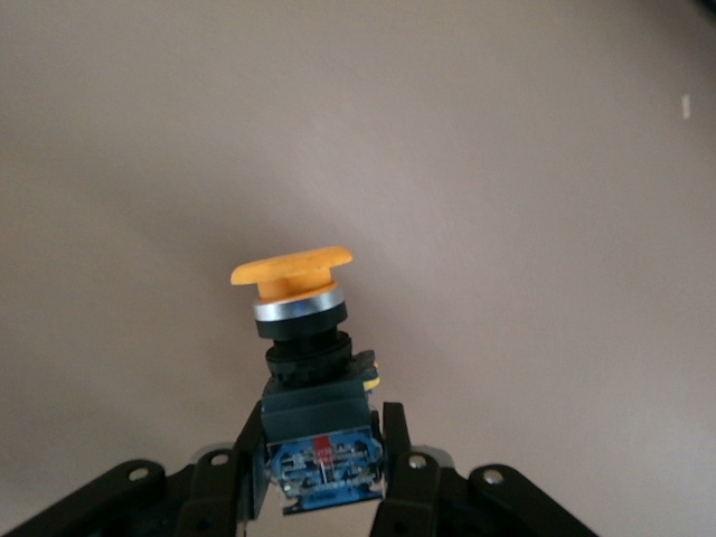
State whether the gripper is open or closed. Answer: The gripper is partly closed, with its fingers gripping an object between them.
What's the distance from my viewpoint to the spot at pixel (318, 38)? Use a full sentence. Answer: The depth of the spot at pixel (318, 38) is 301 millimetres.
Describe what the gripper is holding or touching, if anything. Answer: The gripper is holding a push-button switch with a yellow-orange mushroom-shaped top and a blue section at its base.
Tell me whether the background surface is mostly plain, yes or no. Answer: Yes, the background is a mostly plain, greyish-beige surface.
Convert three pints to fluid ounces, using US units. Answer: Three US pints equal 48 US fluid ounces.
